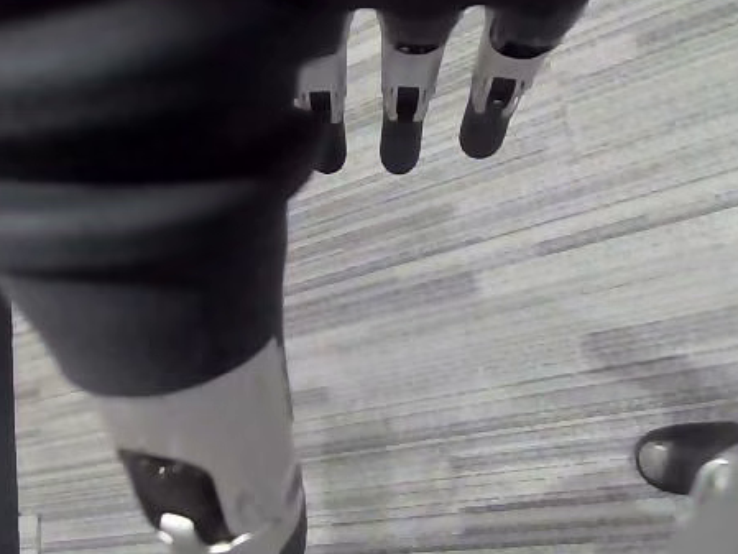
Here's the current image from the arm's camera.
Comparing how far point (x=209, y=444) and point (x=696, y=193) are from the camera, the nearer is point (x=209, y=444).
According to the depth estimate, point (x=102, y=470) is 75 centimetres from the camera.
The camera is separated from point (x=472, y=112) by 15 centimetres.
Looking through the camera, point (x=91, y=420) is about 78 centimetres away.
